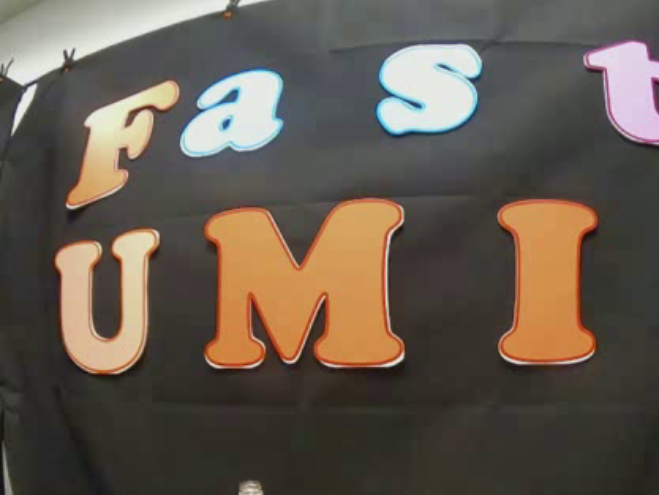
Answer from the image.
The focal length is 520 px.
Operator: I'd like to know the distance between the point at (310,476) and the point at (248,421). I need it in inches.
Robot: Roughly 6.2 in
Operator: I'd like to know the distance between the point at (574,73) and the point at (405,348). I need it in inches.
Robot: Roughly 26.7 in
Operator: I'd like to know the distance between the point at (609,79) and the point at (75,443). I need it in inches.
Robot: Roughly 53.1 in
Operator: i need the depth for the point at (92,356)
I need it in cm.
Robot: Roughly 94.9 cm
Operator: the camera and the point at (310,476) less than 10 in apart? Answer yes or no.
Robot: No
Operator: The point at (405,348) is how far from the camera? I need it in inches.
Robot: Roughly 31.8 in
